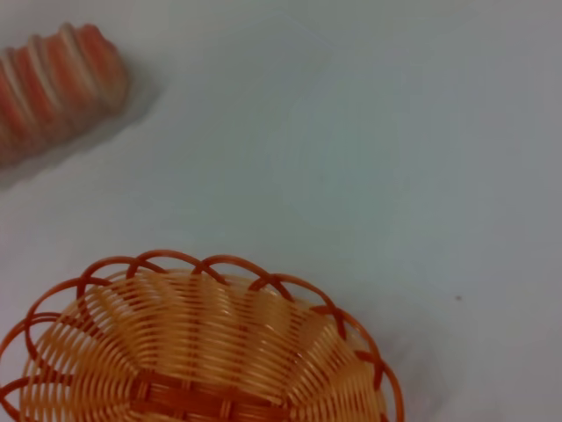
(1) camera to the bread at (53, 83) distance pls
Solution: 31.9cm
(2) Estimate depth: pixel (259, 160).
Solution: 35.0cm
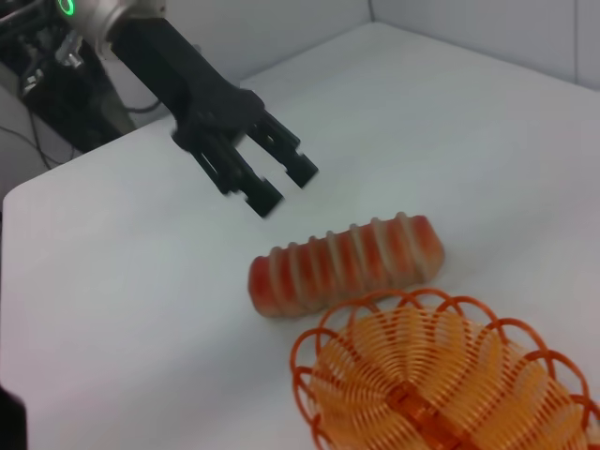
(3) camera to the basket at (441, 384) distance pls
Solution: 38.2cm
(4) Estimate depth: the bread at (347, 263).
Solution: 46.3cm
